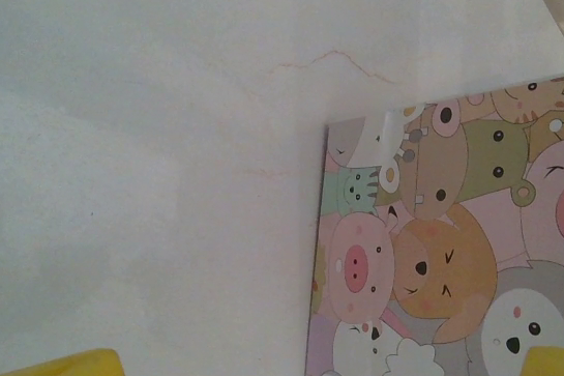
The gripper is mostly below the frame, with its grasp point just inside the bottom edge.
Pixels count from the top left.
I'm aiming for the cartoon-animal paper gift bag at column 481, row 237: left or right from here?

Measured against the claw, the cartoon-animal paper gift bag at column 481, row 237 lies right.

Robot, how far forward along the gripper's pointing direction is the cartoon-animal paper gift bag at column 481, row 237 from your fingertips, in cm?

Along the gripper's pointing direction, the cartoon-animal paper gift bag at column 481, row 237 lies ahead of the fingertips by 9.6 cm.

